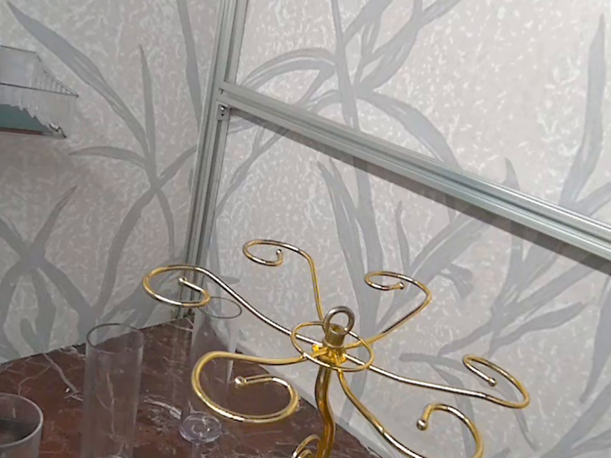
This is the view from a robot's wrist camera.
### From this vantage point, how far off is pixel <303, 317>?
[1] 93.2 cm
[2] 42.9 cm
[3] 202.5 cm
[1] 93.2 cm

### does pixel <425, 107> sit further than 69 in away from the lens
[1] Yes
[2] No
[2] No

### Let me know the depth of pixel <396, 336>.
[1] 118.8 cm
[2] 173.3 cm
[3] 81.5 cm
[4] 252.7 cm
[3] 81.5 cm

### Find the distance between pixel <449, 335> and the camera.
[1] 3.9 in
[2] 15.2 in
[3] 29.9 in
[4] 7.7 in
[3] 29.9 in

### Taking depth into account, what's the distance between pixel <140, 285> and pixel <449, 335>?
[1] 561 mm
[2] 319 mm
[1] 561 mm

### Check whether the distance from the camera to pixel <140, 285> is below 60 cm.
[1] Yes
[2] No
[2] No

